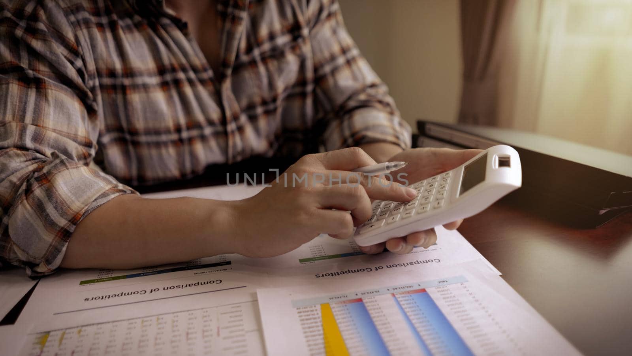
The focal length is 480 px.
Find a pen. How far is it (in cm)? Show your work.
Pixel: (380, 168)
Endpoints: (353, 171), (407, 163)
Apparent span = √((407 − 353)² + (171 − 163)²) = 55 px
Real span ≈ 5.2 cm
Distance from the camera = focal length × real span / apparent span = 480 × 5.2 / 55 = 45.4 cm
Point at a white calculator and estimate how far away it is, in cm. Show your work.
Pixel: (446, 196)
Endpoints: (354, 238), (520, 162)
Apparent span = √((520 − 354)² + (238 − 162)²) = 183 px
Real span ≈ 15.5 cm
Distance from the camera = focal length × real span / apparent span = 480 × 15.5 / 183 = 40.7 cm
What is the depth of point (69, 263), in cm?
43.8
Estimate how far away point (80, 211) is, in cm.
43.6
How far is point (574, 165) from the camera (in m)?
0.527
